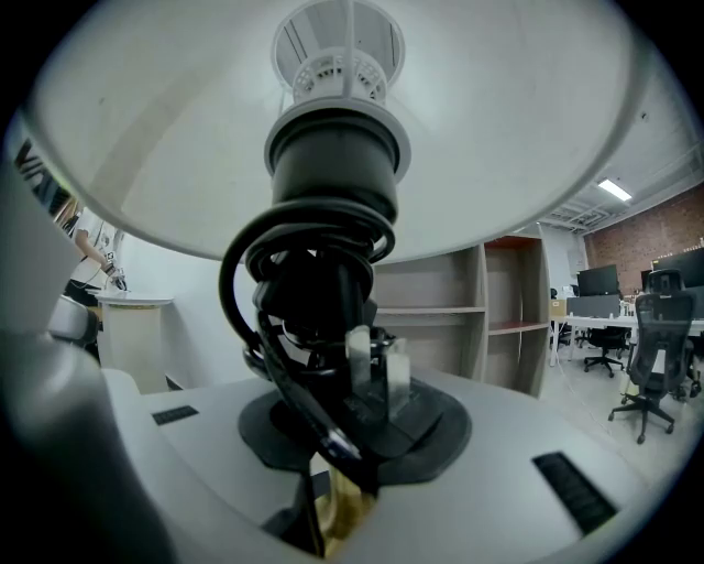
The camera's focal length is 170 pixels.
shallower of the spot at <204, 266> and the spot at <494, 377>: the spot at <494, 377>
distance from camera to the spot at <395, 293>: 21.7 inches
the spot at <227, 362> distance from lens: 25.5 inches
